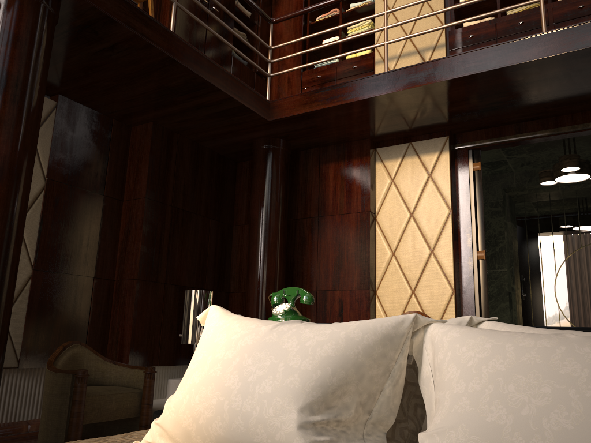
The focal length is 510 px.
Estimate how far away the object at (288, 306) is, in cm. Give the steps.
Edge pixels: (270, 302), (314, 302)
Real size: about 16.0 cm
Size in the image = 314 - 270 = 44 px
Distance from the camera = focal length * real size / size in the image = 510 * 16.0 / 44 = 185.5 cm
